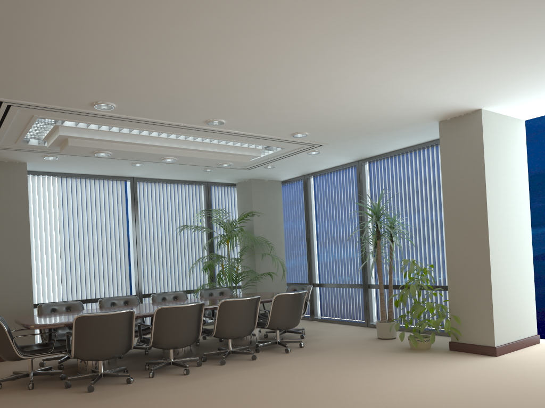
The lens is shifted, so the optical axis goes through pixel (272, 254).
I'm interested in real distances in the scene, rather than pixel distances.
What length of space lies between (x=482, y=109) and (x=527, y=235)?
1834 millimetres

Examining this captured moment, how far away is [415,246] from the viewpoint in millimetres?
7801

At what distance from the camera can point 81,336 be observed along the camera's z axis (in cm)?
503

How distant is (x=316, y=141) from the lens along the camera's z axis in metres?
6.94

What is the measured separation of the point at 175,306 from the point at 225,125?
2.33 meters

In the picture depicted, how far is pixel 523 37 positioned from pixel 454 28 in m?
0.69

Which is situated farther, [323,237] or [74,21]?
[323,237]

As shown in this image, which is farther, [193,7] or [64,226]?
[64,226]

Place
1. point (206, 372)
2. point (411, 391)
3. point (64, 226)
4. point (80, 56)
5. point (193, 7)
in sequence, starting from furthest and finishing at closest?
point (64, 226) > point (206, 372) > point (411, 391) > point (80, 56) > point (193, 7)

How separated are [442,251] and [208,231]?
4781 millimetres

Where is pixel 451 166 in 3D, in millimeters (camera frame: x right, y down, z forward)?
(2330, -1138, 6105)

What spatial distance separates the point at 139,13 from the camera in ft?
10.4

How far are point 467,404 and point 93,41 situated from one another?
166 inches

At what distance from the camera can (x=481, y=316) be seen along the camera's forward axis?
5848 millimetres

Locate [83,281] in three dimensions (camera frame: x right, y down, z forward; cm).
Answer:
(-343, 51, 851)

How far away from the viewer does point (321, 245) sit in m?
9.65

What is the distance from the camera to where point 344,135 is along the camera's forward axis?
21.9 ft

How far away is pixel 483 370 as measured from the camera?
5100 mm

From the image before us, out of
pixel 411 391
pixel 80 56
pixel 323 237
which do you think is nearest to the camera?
pixel 80 56

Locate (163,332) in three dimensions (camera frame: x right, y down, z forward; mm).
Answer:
(-1283, 922, 5508)

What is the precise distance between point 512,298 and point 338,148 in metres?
3.38

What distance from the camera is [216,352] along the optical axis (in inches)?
249
